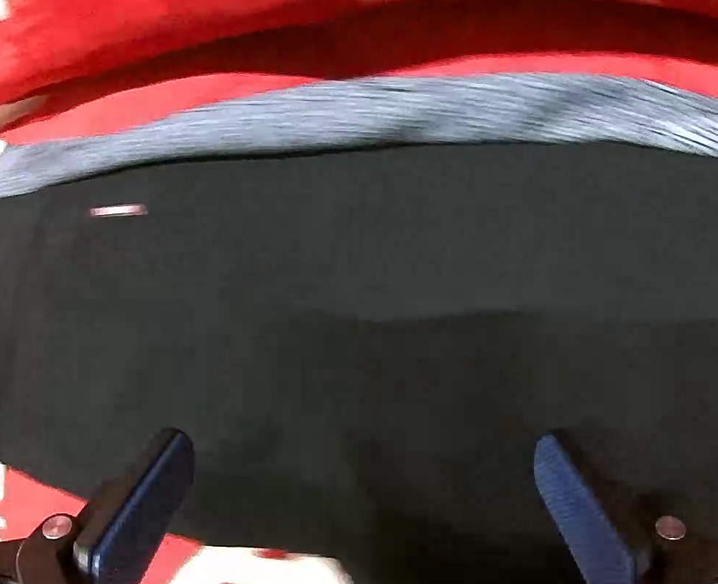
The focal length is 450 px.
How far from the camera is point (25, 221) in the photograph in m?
0.27

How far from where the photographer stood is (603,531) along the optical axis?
0.07 metres

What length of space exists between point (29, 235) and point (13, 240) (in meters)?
0.03

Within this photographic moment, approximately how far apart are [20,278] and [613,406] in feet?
1.19

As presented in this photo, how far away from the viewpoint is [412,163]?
0.20 m

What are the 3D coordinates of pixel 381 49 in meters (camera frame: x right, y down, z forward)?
(0.012, -0.128, 0.212)

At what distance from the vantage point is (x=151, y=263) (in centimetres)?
22.2

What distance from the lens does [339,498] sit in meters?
0.17

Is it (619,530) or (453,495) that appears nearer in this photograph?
(619,530)

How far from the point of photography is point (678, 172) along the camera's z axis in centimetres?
16.5

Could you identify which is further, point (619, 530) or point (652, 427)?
point (652, 427)

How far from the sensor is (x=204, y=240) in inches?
8.57

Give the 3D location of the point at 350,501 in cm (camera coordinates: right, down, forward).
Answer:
(-0.4, 8.4, 16.6)

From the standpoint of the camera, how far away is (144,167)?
0.25m

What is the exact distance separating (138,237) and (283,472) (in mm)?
152

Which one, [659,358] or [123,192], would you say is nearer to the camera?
[659,358]

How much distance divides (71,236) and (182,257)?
0.11 meters

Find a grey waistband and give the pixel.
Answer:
(432, 115)

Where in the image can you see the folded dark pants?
[396,319]
